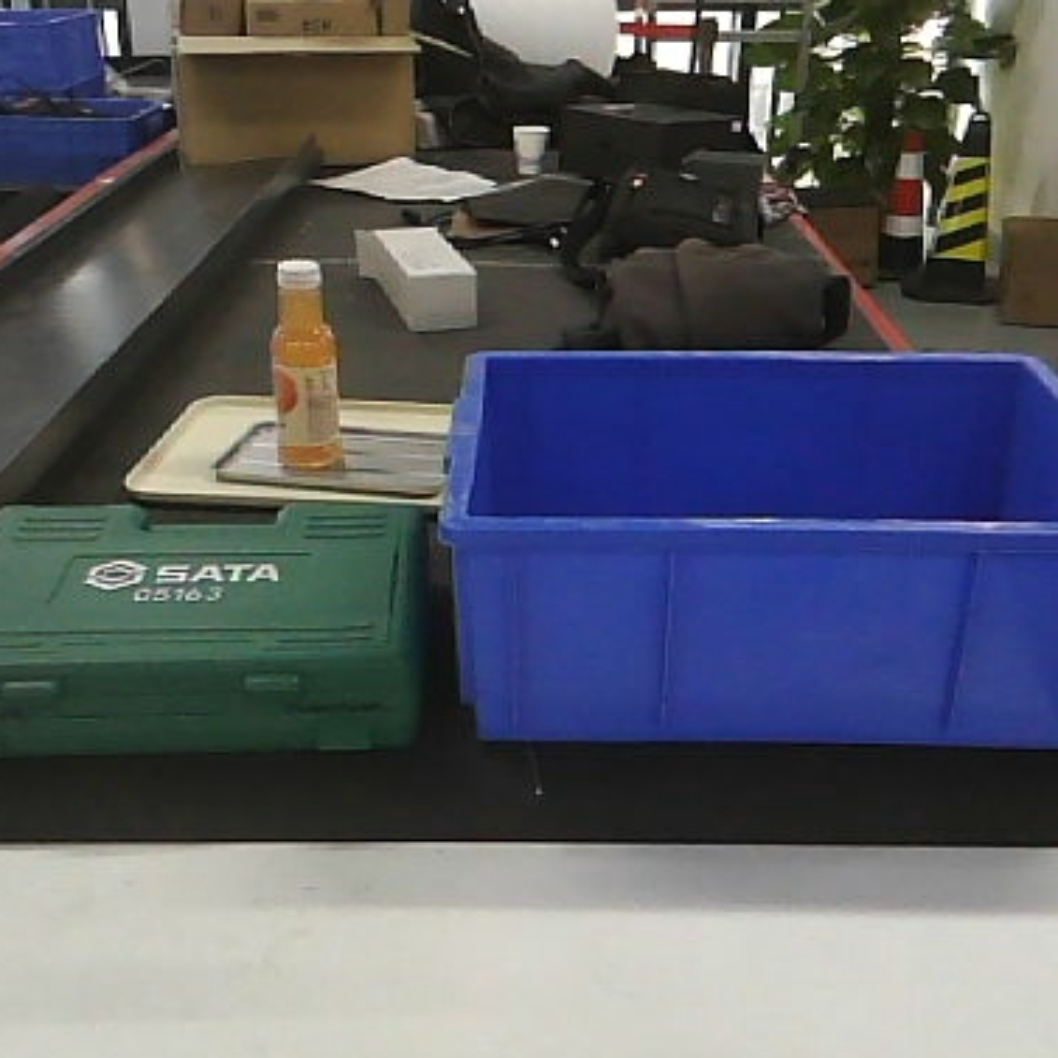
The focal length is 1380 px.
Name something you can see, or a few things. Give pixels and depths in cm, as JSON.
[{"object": "blue crate on conveyor", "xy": [4, 141], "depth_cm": 314.4}, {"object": "large cardboard box", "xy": [239, 99], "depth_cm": 268.4}, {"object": "large blue plastic bin", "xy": [683, 551], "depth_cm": 86.3}, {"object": "beige plastic tray", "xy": [186, 464], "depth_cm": 138.0}, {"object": "green SATA tool case", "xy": [40, 632], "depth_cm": 94.4}, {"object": "dark brown cloth bundle", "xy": [700, 293], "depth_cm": 157.2}]
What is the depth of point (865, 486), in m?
1.185
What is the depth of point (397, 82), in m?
2.698
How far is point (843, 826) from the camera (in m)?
0.917
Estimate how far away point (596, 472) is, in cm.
119.5
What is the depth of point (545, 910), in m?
0.860
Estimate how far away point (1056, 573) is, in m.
0.878
